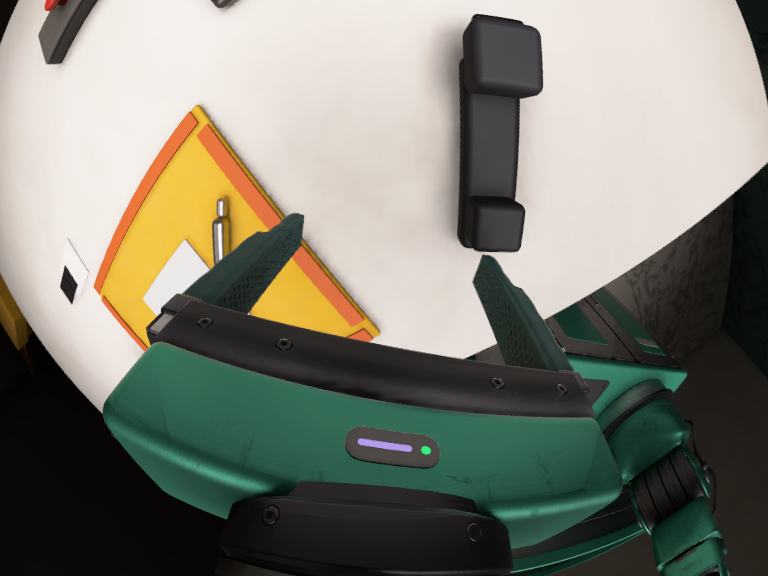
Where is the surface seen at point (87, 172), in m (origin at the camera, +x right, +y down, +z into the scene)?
(-0.419, -0.163, 0.241)

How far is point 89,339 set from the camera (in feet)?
1.348

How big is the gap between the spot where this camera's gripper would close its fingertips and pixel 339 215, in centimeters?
9.0

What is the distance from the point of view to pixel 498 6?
0.161m

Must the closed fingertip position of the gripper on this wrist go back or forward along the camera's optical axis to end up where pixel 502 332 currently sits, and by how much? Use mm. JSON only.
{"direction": "back", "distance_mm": 57}

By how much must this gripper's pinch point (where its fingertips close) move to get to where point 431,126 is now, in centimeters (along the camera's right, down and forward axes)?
(3.5, -11.1, 2.0)

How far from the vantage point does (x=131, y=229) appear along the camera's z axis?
0.276 metres

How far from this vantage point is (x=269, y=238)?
15.0 centimetres

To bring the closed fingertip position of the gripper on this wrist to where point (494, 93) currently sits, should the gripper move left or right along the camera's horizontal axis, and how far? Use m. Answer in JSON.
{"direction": "right", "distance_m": 0.073}

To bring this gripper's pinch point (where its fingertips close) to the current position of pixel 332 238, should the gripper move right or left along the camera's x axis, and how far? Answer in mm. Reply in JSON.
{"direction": "left", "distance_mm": 56}

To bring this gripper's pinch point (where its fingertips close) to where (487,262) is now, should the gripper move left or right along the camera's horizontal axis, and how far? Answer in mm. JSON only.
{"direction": "right", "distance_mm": 65}

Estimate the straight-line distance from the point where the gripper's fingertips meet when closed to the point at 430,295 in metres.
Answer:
0.117

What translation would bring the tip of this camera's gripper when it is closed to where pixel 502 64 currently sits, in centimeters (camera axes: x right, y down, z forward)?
(7.1, -11.6, -6.5)

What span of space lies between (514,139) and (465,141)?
0.041m

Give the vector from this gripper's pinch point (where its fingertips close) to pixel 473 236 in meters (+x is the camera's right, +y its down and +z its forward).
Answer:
(0.063, -0.011, 0.009)

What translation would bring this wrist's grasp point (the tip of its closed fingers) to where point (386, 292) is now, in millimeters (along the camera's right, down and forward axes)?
(-3, 33, 103)

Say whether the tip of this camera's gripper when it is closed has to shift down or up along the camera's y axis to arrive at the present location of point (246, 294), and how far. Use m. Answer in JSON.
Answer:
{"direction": "down", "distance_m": 0.031}

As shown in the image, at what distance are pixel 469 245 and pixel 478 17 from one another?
0.188 meters

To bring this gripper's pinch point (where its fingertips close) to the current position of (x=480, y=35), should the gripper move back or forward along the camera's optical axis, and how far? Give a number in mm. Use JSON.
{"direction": "back", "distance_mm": 74}

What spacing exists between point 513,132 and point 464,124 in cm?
4.0
